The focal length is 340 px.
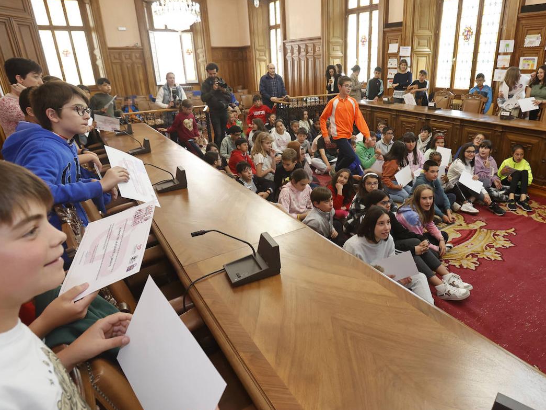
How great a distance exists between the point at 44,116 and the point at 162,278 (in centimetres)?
87

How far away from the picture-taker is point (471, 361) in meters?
0.83

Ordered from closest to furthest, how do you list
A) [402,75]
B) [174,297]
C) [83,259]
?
[83,259]
[174,297]
[402,75]

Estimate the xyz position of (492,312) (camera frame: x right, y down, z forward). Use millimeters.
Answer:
(1398, 688, 2218)

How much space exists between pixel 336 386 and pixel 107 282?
0.57 m

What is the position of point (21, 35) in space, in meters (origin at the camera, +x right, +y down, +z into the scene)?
(-4.05, -2.72, 5.35)

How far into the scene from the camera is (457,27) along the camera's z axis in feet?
22.0

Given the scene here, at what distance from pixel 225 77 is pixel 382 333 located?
1160cm

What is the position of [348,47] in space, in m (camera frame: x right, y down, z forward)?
(1.88, -3.93, 8.69)

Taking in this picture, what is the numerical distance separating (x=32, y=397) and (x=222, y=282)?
0.71 m

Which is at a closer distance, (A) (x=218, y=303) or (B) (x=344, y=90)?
(A) (x=218, y=303)

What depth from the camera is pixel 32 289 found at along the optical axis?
515mm

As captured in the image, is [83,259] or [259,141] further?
[259,141]

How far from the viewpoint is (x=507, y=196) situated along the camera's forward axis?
3.85m

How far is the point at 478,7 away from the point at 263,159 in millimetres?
5372

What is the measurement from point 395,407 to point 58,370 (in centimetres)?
65

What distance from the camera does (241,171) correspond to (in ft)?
11.0

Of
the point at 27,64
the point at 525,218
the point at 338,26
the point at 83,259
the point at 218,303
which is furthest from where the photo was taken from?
the point at 338,26

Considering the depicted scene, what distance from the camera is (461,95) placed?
690 centimetres

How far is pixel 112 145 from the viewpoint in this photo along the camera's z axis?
10.8 feet

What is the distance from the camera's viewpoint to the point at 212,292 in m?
1.11

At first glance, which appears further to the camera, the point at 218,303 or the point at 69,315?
the point at 218,303

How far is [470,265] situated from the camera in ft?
8.92
